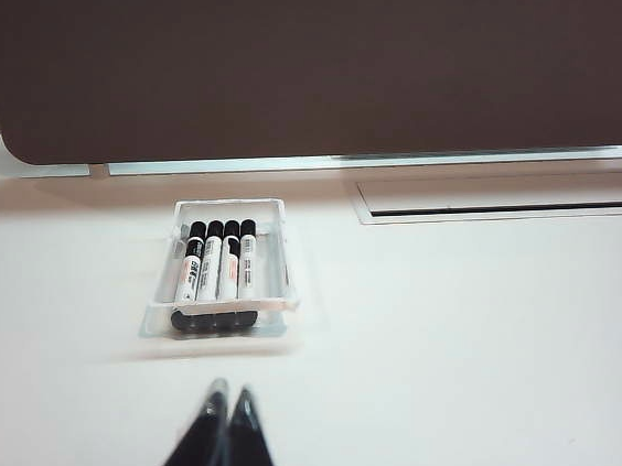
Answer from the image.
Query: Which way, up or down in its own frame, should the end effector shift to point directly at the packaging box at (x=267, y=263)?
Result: To aim directly at the packaging box at (x=267, y=263), the end effector must shift, in its own frame, down.
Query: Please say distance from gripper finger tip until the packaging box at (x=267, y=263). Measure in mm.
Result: Straight-line range from the fingertips to the packaging box at (x=267, y=263): 333 millimeters.
